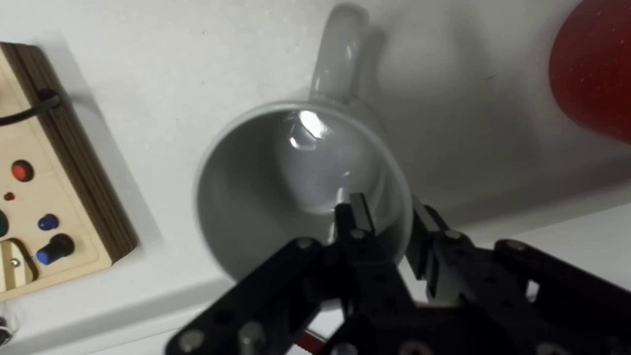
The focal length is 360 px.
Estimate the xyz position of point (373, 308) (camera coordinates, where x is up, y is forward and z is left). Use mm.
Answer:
(-32, 87, -14)

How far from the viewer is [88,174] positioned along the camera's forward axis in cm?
23.6

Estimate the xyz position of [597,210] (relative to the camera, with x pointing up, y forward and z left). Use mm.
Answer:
(-18, 206, -160)

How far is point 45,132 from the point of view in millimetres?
215

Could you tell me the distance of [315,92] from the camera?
0.683 feet

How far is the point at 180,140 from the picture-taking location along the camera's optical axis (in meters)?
0.232

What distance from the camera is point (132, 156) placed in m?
0.241

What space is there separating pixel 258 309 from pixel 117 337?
0.251 meters

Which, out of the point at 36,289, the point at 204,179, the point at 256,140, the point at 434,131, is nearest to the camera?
the point at 204,179

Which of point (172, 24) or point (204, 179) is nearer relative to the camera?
point (204, 179)

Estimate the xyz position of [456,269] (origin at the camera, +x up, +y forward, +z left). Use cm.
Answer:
(-2.7, 10.8, -4.2)

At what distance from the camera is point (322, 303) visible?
12.2cm

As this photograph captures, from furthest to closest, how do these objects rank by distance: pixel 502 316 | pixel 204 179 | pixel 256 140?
pixel 256 140 → pixel 204 179 → pixel 502 316

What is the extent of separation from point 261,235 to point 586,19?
0.582 feet

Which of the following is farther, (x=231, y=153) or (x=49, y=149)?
(x=49, y=149)

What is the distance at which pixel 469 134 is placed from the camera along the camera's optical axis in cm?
20.6

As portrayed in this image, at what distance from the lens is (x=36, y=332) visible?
0.296 m

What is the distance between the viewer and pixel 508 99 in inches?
7.82

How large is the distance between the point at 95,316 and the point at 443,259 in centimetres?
28.1

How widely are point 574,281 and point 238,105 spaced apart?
184 millimetres

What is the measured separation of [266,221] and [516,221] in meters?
0.144

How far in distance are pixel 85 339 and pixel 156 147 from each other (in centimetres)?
17.3

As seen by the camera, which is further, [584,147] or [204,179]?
[584,147]
